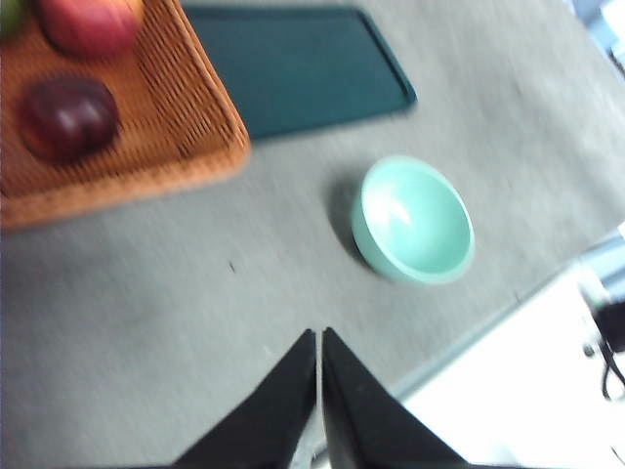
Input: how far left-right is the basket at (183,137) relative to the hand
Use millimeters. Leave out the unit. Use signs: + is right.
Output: -113
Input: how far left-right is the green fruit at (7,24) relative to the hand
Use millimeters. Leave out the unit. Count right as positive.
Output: -220
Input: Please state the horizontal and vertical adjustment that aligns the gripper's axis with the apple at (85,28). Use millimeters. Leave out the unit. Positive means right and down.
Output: (-167, -97)
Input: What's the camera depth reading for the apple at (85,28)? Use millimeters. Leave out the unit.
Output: 315
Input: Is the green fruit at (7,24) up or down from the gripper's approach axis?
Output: up
